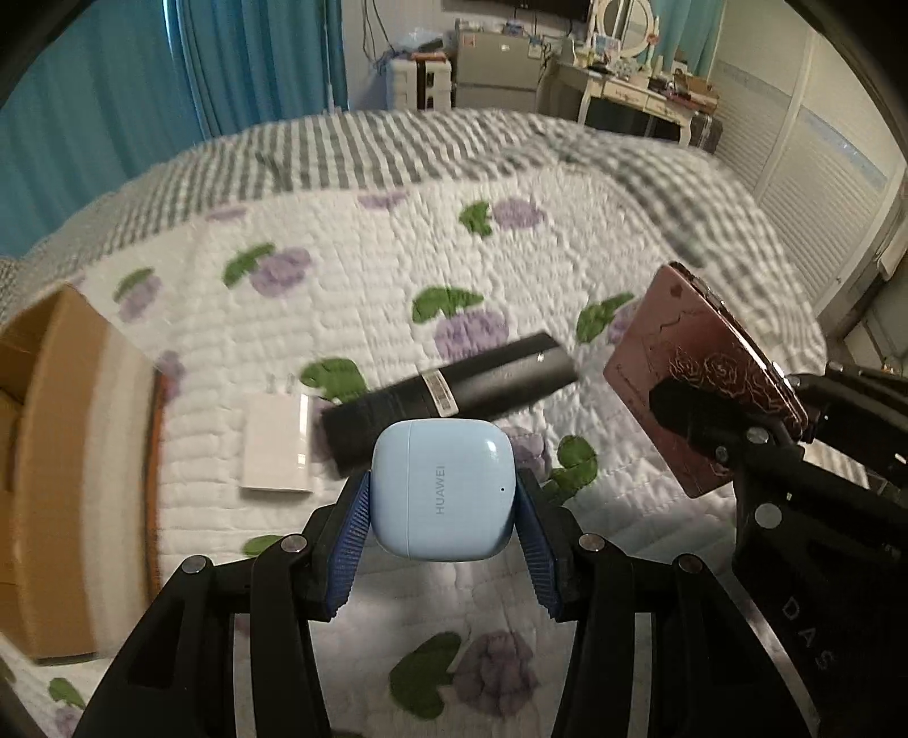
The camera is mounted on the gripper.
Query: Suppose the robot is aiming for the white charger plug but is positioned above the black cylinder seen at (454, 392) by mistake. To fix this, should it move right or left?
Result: left
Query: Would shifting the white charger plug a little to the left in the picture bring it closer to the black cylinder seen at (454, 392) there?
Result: no
